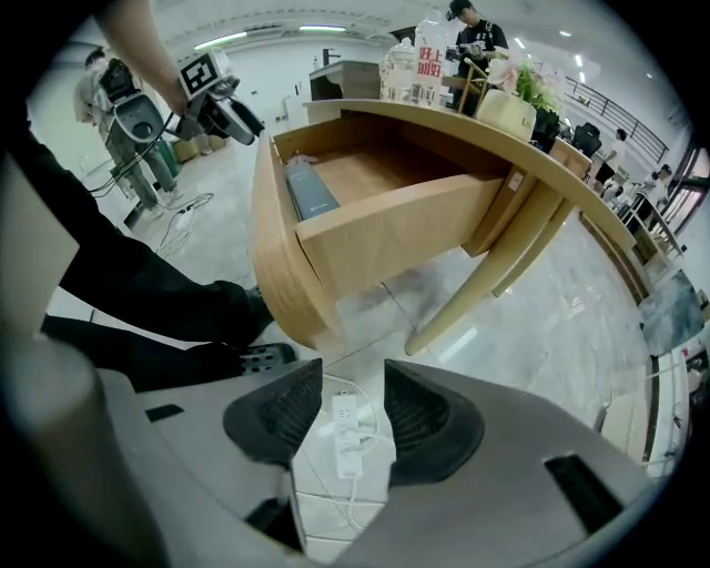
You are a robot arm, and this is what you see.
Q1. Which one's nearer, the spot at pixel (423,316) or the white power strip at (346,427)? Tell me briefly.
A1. The white power strip at (346,427) sits closer.

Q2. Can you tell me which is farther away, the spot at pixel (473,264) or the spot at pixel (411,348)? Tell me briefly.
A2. The spot at pixel (473,264) is more distant.

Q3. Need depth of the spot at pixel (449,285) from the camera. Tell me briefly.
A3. 0.534 m or so.

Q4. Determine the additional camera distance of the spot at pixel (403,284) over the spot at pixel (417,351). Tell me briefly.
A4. It's 0.153 m farther away.

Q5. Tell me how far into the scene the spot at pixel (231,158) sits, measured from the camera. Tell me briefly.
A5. It's about 1.439 m away.

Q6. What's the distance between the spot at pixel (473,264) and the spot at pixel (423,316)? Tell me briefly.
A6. I'd say 0.332 m.

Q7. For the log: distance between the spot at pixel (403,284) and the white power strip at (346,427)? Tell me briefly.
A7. About 0.430 m apart.

